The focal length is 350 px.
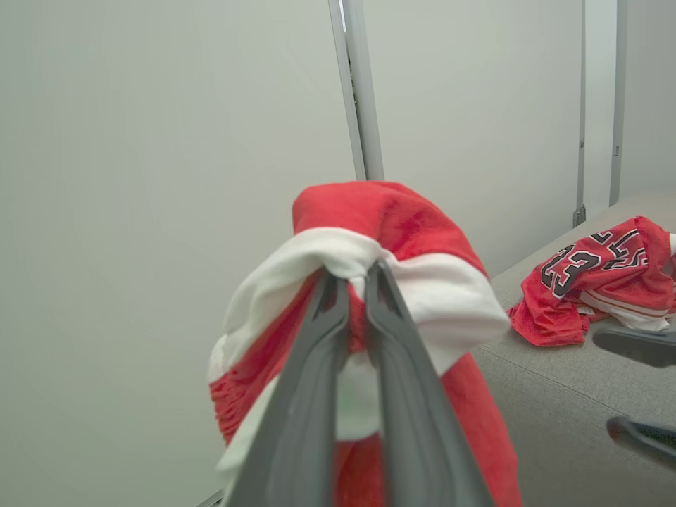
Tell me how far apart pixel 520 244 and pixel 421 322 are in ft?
4.05

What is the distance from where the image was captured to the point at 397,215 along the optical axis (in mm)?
110

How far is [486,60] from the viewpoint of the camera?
2.855 feet

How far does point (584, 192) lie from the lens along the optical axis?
50.39 inches

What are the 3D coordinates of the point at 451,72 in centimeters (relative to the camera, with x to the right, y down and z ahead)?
(27.8, -44.5, 80.9)

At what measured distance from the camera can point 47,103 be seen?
437mm

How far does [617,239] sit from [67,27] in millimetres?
760

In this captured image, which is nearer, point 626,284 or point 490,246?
point 626,284

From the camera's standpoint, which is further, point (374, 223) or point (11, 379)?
point (11, 379)

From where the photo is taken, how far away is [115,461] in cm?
56.4

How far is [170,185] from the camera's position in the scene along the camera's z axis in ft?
1.76

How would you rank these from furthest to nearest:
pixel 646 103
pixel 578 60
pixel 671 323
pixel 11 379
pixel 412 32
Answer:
pixel 578 60, pixel 646 103, pixel 412 32, pixel 11 379, pixel 671 323

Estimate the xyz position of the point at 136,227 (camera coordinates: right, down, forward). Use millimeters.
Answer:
(-292, -38, 522)

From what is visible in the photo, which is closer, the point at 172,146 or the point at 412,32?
the point at 172,146

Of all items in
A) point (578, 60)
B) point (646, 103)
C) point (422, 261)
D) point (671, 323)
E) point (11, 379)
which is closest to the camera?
point (422, 261)

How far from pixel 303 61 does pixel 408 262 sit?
623 mm

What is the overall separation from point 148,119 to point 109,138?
57 millimetres

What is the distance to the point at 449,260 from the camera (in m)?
0.10

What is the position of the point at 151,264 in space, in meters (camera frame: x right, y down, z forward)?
(-0.280, 0.016, 0.542)

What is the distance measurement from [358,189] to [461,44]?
907 mm

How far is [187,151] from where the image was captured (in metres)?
0.54

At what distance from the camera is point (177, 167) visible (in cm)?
53.6

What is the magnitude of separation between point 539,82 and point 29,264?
1314mm
